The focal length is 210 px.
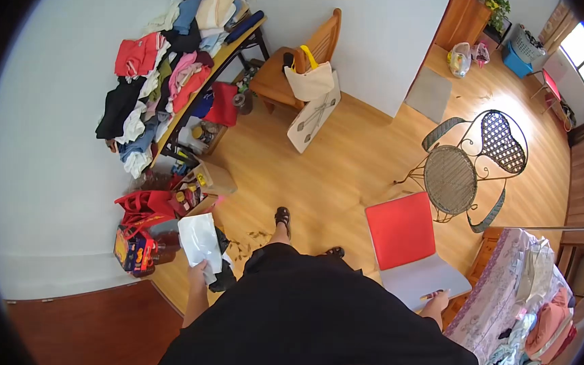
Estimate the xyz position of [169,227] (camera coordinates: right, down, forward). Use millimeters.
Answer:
(-1015, 364, 1493)

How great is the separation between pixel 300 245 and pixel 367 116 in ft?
3.562

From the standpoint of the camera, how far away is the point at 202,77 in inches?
40.42

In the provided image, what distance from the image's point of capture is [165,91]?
95.5 centimetres

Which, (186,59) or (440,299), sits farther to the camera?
(186,59)

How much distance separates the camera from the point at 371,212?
101.9 centimetres

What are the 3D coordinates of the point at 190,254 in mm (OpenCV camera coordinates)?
(-352, 242, 626)

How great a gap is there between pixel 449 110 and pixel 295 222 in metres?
1.682

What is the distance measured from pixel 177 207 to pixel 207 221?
956mm

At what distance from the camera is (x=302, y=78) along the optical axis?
0.894 m

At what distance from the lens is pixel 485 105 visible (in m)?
1.335

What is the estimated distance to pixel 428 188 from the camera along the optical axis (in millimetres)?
994

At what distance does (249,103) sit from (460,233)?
7.050ft

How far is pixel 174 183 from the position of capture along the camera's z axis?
1611 millimetres

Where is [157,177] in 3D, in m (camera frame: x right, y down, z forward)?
(-1.092, -0.044, 1.437)

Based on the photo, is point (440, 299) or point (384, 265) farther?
point (384, 265)

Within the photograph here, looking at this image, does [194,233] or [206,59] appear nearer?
[194,233]

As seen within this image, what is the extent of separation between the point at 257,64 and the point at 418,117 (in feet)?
5.020

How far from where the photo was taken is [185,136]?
1596mm

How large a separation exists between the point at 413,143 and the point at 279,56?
1.211 m

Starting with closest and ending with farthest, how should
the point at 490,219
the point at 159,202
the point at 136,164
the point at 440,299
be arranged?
the point at 440,299, the point at 490,219, the point at 136,164, the point at 159,202

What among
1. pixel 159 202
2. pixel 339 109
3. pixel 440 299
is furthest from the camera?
pixel 339 109

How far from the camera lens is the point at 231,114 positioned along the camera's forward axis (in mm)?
1734
